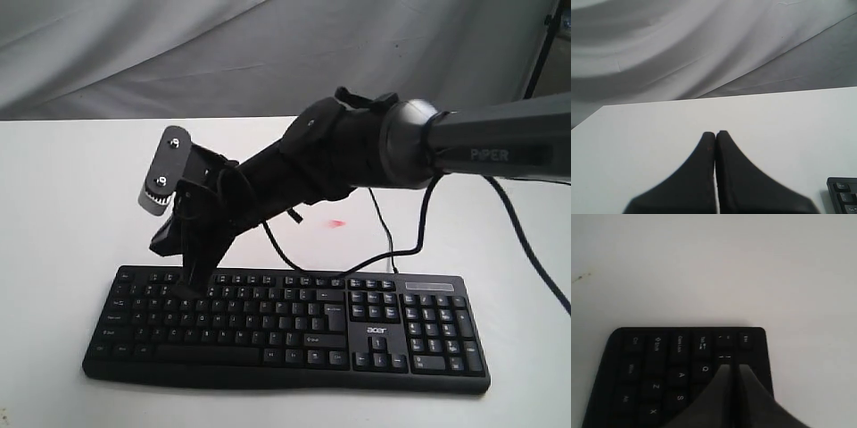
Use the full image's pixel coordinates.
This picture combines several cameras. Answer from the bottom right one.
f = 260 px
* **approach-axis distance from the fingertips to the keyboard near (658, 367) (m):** 0.09
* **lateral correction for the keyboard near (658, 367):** left
